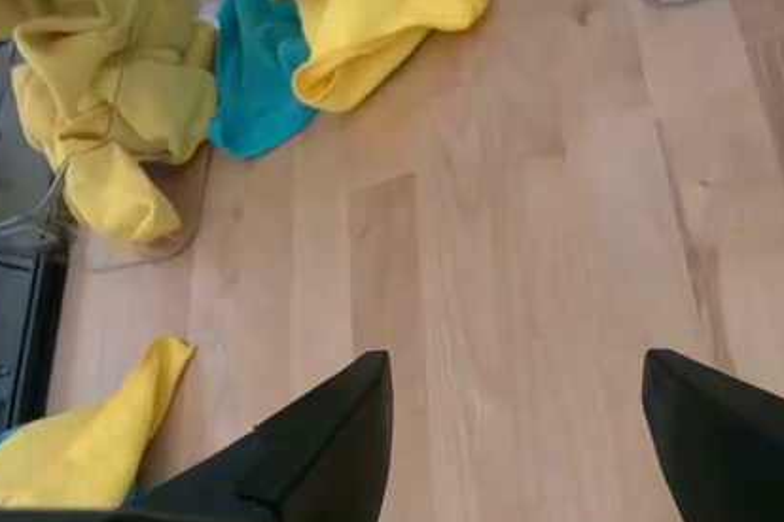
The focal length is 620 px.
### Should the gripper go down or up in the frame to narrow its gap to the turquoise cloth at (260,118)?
Up

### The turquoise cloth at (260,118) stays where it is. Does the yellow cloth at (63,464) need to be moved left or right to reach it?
Right

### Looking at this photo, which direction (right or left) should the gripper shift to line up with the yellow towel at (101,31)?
Left

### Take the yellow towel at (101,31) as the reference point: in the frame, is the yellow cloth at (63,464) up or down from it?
Down

